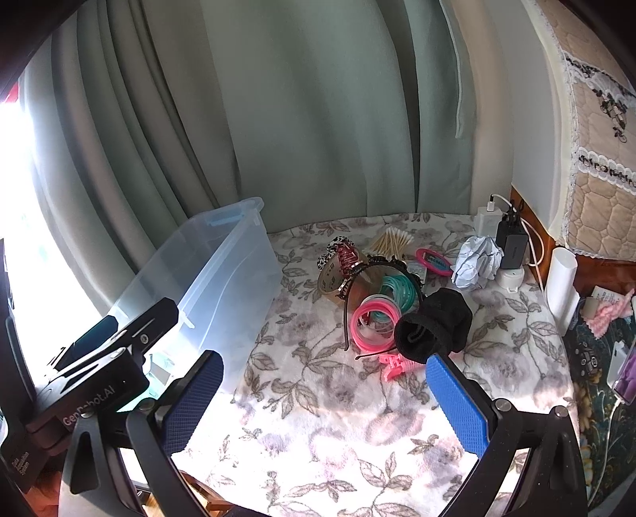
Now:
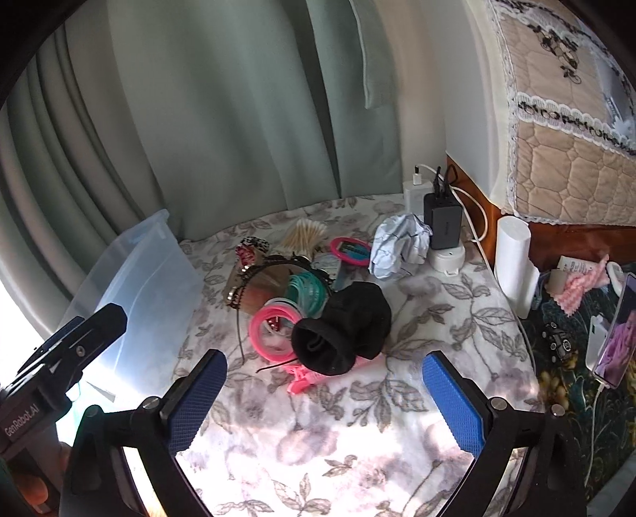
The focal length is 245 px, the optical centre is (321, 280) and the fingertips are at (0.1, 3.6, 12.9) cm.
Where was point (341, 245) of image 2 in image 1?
[425, 256]
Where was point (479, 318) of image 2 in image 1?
[533, 329]
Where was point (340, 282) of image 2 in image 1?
[425, 288]
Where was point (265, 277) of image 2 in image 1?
[363, 275]
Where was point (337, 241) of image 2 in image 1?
[421, 251]
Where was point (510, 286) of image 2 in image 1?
[556, 306]
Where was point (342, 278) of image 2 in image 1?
[426, 284]
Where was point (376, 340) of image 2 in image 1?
[463, 338]
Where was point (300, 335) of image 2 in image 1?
[403, 328]
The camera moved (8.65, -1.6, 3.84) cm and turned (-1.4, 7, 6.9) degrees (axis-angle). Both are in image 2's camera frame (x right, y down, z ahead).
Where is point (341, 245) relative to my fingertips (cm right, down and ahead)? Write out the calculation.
In image 1: (425, 256)
Lens distortion: too large to triangulate
Depth ≈ 34.7 cm
Right of the camera = (x - centre x) · depth / focal length = (341 - 321) · 34.7 / 245 = 2.8 cm
Down from the camera = (y - centre y) · depth / focal length = (245 - 280) · 34.7 / 245 = -5.0 cm
Offset = (right, down, depth) - fingertips = (2.8, -5.0, 34.7) - (0.1, 3.6, 12.9) = (2.7, -8.6, 21.8) cm
Between the fingers? no
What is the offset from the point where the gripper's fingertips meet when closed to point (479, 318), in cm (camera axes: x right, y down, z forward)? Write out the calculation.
In image 1: (533, 329)
Lens distortion: too large to triangulate
Depth ≈ 23.9 cm
Right of the camera ≈ 18.4 cm
Down from the camera ≈ 4.5 cm
Offset = (right, down, depth) - fingertips = (18.4, 4.5, 23.9) - (0.1, 3.6, 12.9) = (18.3, 0.9, 11.0) cm
Between the fingers? no
